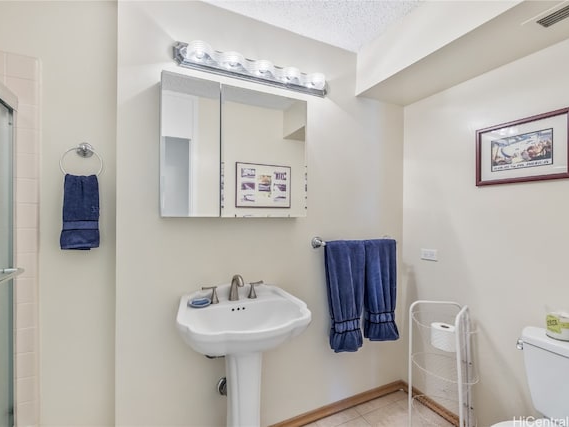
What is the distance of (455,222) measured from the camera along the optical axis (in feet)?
5.93

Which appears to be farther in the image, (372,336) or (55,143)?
(372,336)

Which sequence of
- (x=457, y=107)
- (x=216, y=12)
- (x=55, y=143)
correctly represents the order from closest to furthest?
1. (x=55, y=143)
2. (x=216, y=12)
3. (x=457, y=107)

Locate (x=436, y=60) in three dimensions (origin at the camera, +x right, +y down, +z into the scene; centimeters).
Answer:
(81, -82, 151)

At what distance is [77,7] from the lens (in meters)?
1.33

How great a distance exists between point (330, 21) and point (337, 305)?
5.62 feet

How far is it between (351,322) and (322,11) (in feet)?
6.08

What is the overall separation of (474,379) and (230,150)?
197 cm

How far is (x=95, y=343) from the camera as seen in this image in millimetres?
1355

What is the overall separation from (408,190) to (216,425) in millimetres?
1974

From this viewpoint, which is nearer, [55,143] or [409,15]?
[55,143]

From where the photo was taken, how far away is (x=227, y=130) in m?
1.49

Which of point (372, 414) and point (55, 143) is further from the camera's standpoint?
point (372, 414)

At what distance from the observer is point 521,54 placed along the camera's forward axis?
146cm

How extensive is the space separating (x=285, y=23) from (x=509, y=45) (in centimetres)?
117

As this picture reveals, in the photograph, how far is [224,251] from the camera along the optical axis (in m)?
1.54

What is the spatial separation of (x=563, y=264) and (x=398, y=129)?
49.5 inches

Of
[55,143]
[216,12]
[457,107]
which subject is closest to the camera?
[55,143]

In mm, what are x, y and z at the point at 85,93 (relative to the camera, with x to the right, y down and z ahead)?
(-995, -598, 1339)

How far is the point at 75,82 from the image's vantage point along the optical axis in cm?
132

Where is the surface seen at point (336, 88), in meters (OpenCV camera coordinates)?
(0.35, -0.84, 1.87)

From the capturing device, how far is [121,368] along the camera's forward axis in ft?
4.34

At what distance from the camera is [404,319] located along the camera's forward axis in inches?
82.8
